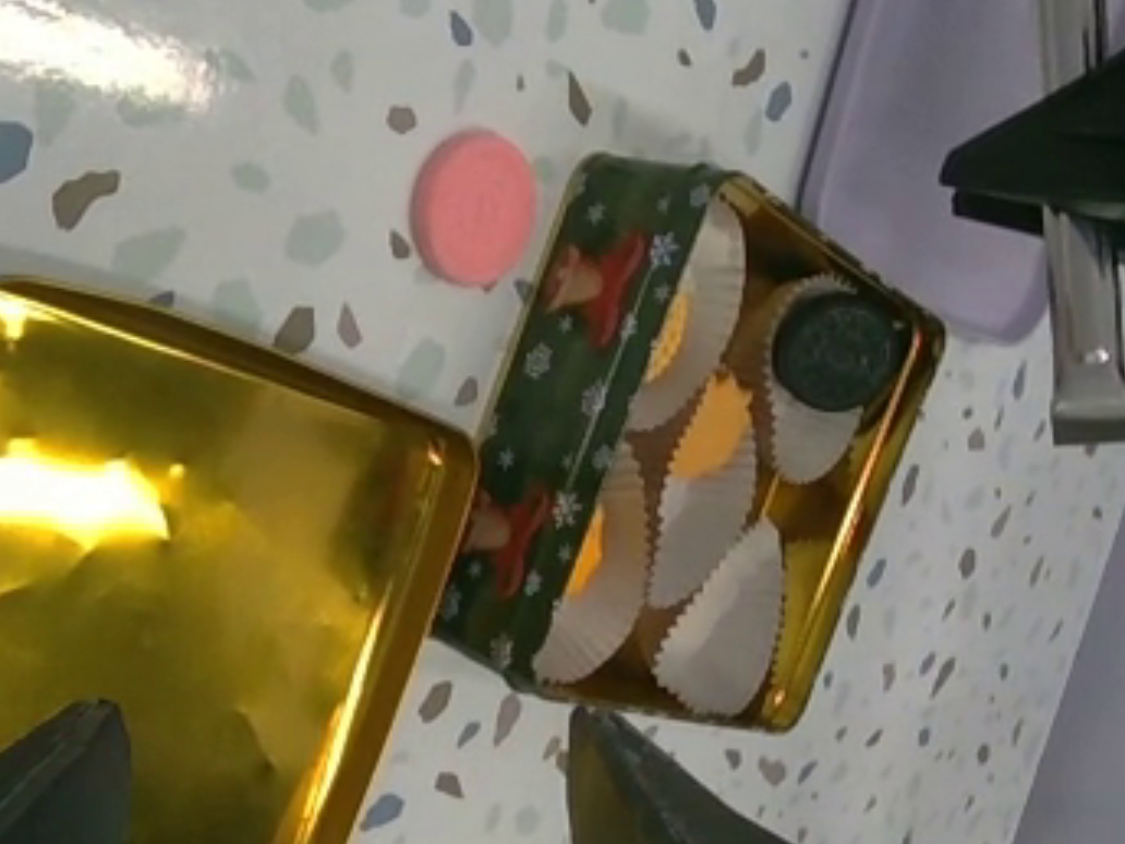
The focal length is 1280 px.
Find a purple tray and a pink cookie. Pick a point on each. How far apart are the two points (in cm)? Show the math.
Purple tray: at (940, 47), depth ≈ 51.4 cm
Pink cookie: at (475, 191), depth ≈ 37.6 cm
Offset in the image plane ≈ 21.7 cm
Depth offset = 51.4 − 37.6 = 13.8 cm
Straight-line distance = √(offset in the image plane² + depth offset²) = √(21.7² + 13.8²) = 25.7 cm
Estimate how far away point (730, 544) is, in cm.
47.0
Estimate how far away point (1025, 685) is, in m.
0.787
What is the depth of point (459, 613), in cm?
40.7
